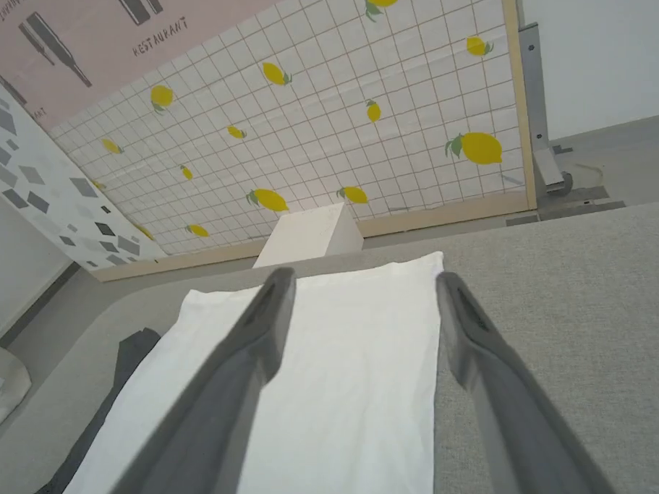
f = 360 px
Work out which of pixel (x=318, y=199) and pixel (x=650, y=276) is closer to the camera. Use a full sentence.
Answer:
In the depth comparison of pixel (x=318, y=199) and pixel (x=650, y=276), the closer one is pixel (x=650, y=276).
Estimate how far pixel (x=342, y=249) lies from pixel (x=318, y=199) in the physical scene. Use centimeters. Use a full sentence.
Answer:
From pixel (x=318, y=199) to pixel (x=342, y=249) it is 17.3 centimeters.
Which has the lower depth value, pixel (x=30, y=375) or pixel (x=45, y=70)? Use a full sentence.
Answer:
The nearer to the camera, of pixel (x=30, y=375) and pixel (x=45, y=70), is pixel (x=45, y=70).
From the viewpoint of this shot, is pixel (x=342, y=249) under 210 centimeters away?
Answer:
yes
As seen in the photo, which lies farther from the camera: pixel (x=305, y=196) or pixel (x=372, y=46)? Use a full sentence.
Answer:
Between pixel (x=305, y=196) and pixel (x=372, y=46), the object deeper in the scene is pixel (x=305, y=196).
